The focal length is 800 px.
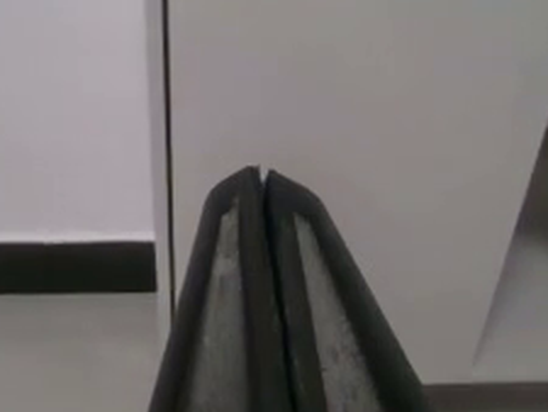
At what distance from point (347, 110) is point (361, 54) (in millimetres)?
43

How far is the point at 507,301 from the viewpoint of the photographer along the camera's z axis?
0.844 metres

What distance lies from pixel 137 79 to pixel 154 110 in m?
0.325

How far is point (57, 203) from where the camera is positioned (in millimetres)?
966

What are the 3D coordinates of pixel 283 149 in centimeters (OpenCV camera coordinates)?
(0.5, -4.0, 58.5)

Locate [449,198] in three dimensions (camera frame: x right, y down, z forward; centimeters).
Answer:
(13.3, -0.5, 63.1)

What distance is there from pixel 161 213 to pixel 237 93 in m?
0.113

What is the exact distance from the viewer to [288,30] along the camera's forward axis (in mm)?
528

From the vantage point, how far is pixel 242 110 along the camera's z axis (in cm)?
56.0

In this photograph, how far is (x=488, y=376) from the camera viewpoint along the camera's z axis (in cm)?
77.2

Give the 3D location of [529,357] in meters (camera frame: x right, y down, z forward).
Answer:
(0.245, 0.147, 0.794)

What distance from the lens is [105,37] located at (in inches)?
33.35

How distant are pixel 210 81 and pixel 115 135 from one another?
402mm

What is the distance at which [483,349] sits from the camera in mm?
791

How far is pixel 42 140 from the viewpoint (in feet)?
2.987

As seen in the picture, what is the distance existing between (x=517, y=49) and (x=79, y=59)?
1.587 ft

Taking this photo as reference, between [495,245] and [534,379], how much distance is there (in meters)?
0.187

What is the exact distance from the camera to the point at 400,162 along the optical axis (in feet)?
1.984
